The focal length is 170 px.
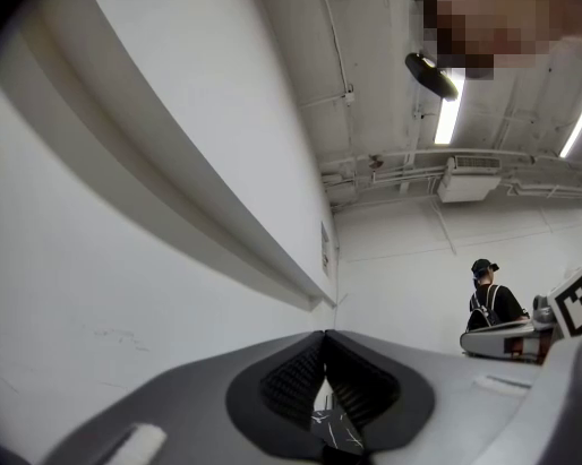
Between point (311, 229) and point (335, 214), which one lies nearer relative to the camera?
point (311, 229)

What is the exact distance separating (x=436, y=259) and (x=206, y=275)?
2658 millimetres

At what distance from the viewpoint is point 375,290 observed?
196.8 cm

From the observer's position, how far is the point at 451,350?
1210mm

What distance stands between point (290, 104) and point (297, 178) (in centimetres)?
66.0

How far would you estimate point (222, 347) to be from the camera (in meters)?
0.512

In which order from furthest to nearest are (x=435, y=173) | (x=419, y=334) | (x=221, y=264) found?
(x=435, y=173), (x=419, y=334), (x=221, y=264)

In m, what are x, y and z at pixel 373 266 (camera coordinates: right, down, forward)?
(1.134, 0.465, 2.147)

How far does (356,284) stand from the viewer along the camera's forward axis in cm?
210.2

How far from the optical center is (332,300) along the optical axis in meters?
1.700

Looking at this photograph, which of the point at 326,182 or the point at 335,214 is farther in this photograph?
the point at 335,214

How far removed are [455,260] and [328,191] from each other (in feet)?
7.050

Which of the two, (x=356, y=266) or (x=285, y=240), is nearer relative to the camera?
(x=285, y=240)

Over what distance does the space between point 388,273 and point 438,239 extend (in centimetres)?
98.7

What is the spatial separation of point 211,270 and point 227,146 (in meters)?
0.402

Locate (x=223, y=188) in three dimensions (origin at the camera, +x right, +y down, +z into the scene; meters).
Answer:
(-0.189, -0.124, 0.470)

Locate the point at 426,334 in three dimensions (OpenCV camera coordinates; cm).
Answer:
(160.9, 122.7, 144.0)

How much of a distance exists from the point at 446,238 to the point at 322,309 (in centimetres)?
218.9

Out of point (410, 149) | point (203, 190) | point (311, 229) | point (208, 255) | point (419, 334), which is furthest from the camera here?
point (410, 149)

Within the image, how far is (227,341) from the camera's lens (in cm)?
54.2

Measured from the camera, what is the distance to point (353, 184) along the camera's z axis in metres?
2.326

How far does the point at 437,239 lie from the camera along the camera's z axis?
197.1 cm

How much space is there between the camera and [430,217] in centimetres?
216.7
